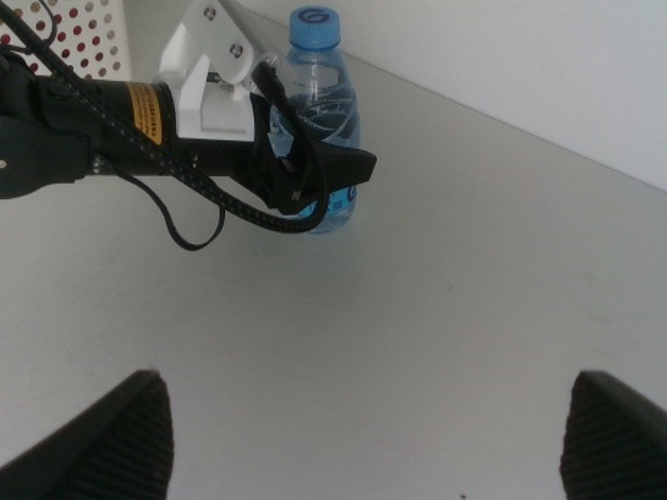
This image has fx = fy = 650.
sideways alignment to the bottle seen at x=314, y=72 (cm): left by 2.4
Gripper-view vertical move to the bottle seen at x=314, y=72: up
